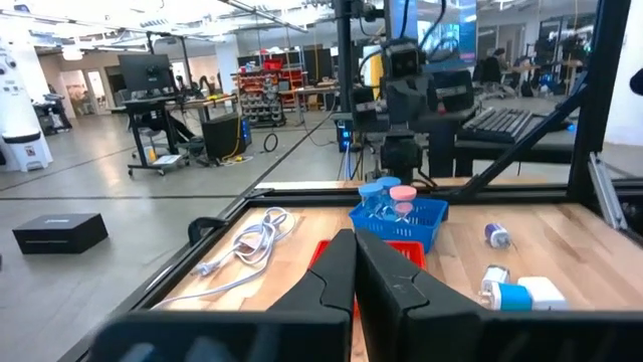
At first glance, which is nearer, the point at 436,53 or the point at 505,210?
the point at 505,210

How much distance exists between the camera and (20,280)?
2.149 m

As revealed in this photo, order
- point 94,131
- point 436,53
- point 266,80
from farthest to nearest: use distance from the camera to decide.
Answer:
point 94,131 > point 266,80 > point 436,53

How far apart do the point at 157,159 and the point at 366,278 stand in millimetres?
4750

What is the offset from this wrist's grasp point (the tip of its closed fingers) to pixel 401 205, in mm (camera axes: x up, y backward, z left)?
(-17, -434, -118)

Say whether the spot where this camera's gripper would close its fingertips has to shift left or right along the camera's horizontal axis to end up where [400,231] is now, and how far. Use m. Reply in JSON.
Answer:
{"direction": "right", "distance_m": 0.115}

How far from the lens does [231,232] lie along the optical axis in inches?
26.12

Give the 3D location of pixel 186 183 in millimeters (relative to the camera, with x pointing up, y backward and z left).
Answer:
(6, -3704, 1575)

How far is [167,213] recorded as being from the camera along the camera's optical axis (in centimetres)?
295.0

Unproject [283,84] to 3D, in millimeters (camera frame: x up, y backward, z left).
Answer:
(1603, -5267, 657)

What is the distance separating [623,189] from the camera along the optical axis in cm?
65.4

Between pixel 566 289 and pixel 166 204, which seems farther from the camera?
pixel 166 204

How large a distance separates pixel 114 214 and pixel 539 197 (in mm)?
3398

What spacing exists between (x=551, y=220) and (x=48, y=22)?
6652 millimetres

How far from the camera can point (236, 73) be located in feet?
16.781

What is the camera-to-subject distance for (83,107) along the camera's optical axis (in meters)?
5.358

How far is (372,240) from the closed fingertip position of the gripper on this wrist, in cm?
1.8

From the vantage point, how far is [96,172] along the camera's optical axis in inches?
176.36

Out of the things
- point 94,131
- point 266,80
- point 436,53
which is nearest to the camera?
point 436,53

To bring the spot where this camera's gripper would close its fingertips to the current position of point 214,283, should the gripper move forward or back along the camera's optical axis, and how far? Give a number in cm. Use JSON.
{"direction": "forward", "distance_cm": 40.3}

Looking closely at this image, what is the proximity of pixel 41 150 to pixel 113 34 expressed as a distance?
2018 mm

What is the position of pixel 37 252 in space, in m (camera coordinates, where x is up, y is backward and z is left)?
(-0.531, -2.487, 2.215)

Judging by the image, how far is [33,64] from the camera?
4.829 meters

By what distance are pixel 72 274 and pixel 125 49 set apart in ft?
13.959

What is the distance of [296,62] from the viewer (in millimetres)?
5142

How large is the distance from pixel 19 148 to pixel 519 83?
6.917 m

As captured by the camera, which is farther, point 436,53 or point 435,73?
point 436,53
